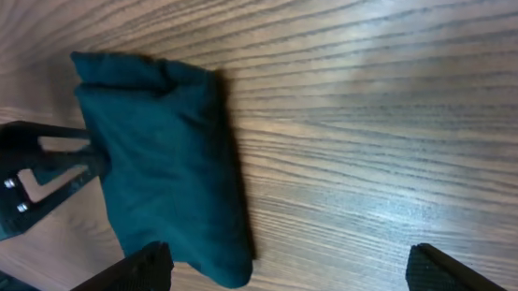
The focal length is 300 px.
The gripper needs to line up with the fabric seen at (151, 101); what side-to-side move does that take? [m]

0.108 metres to the left

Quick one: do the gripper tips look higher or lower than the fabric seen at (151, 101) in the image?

lower

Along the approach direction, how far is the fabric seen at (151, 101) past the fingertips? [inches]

6.2 inches

